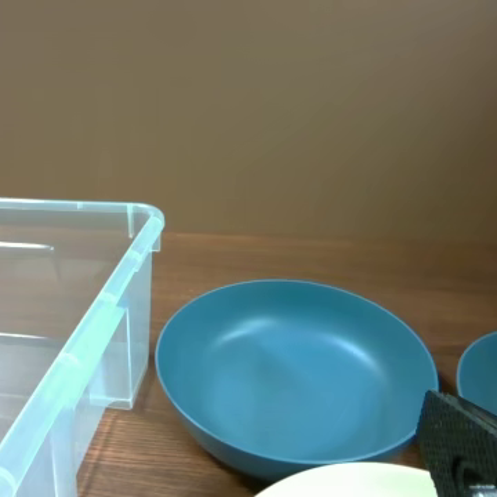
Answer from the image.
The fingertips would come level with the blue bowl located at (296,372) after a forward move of 22.8cm.
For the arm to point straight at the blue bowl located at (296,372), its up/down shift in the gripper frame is 18.1cm down.
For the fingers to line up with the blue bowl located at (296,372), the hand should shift 6.5cm right.
